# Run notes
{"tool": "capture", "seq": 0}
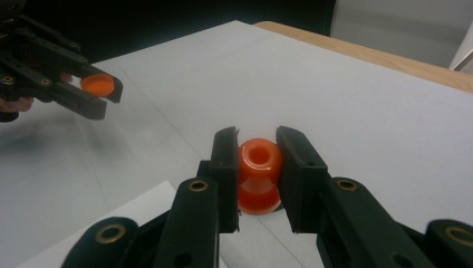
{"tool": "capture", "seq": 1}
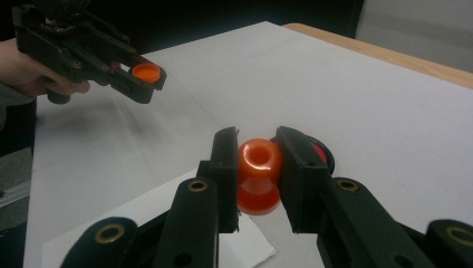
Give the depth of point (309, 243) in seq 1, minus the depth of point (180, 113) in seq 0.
-12.7 centimetres.
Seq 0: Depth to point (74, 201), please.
Roughly 21.3 centimetres.
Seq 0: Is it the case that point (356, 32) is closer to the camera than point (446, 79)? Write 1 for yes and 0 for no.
0
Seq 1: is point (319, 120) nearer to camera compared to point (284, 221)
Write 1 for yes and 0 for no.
0
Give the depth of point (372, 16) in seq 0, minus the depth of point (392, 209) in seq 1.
120.0 centimetres.
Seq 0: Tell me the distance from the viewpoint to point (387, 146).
Roughly 23.2 centimetres.
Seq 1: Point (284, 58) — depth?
Roughly 42.5 centimetres.
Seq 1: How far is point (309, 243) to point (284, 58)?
Roughly 32.8 centimetres.
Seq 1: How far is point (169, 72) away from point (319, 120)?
Roughly 26.1 centimetres.
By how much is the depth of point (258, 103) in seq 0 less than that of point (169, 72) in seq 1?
10.6 centimetres.
